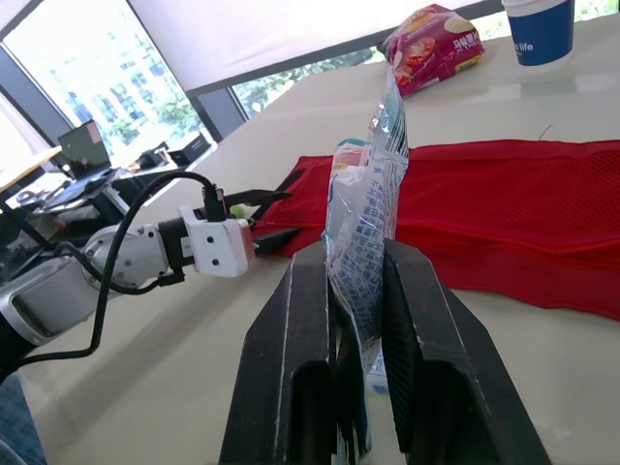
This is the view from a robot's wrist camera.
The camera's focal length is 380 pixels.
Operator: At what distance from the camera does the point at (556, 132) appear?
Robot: 36.2 centimeters.
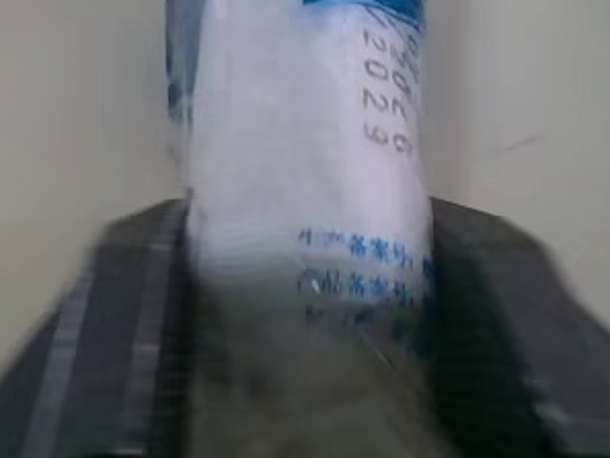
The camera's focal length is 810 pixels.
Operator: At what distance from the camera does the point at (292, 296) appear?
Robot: 7.6 centimeters.
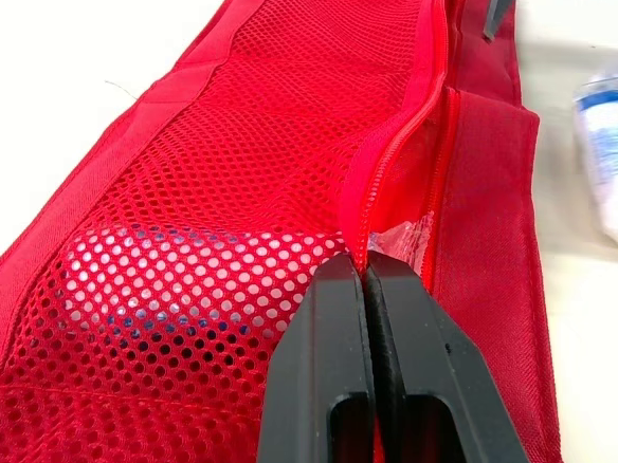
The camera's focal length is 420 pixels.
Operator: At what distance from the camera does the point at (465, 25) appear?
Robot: 21.2 centimeters.
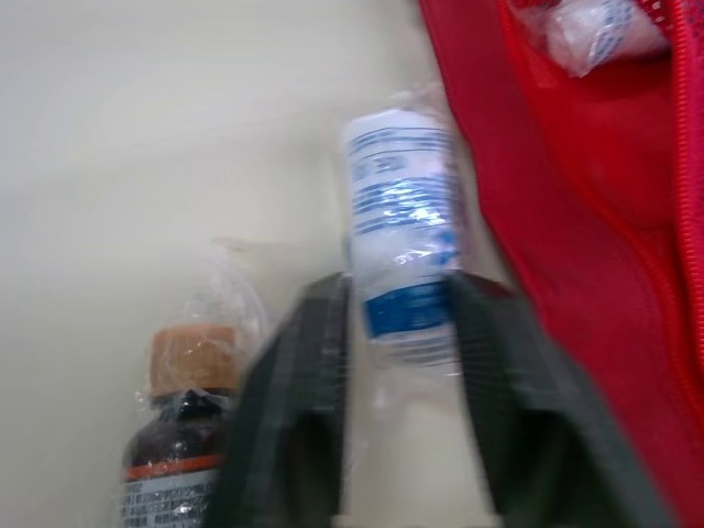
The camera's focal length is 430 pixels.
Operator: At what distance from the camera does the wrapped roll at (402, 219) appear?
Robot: 10.5 centimeters.
